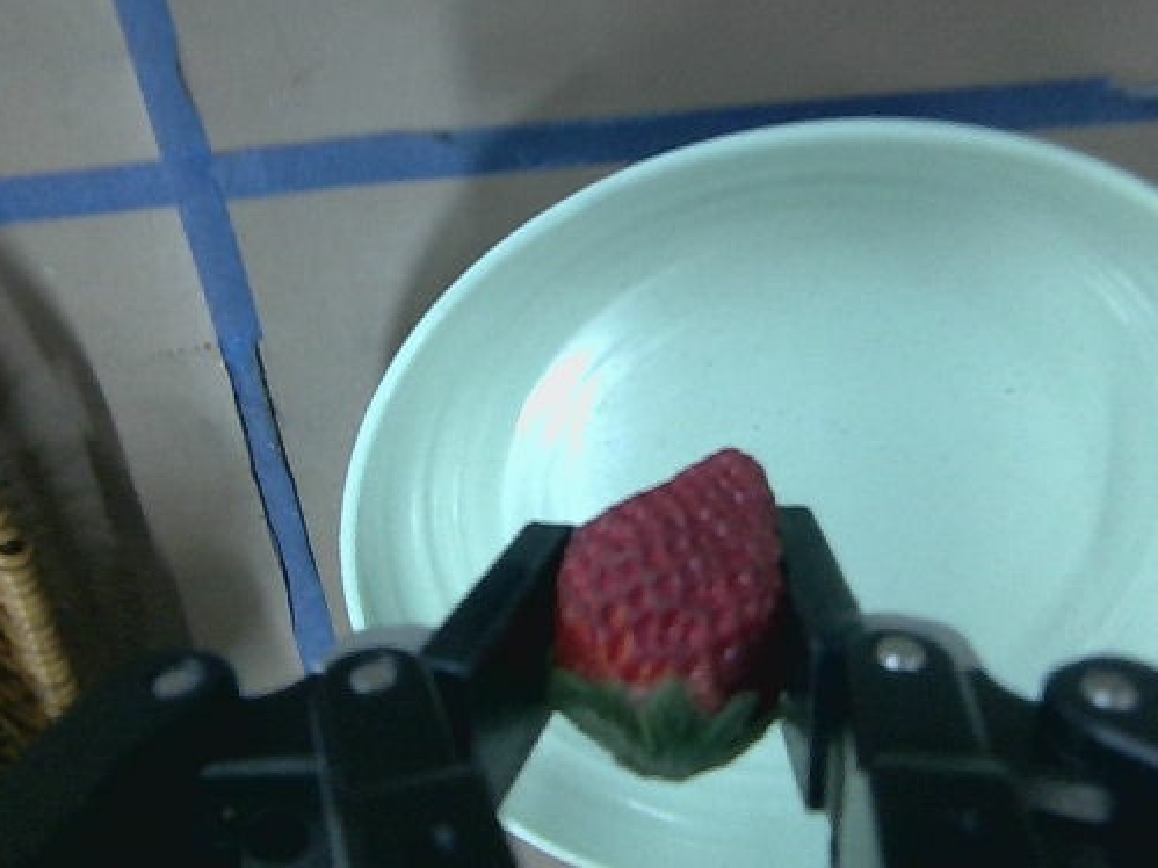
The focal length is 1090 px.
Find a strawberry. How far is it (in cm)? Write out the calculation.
Pixel: (669, 595)
Endpoints: (663, 775), (673, 476)
Size in pixels = √((673 − 663)² + (775 − 476)²) = 299 px
Real size ≈ 3.6 cm
Depth = focal length × real size / size in pixels = 1090 × 3.6 / 299 = 13.1 cm
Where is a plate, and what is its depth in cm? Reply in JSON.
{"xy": [985, 351], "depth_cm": 22.3}
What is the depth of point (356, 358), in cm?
23.4
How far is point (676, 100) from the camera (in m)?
0.206
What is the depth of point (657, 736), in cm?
12.4
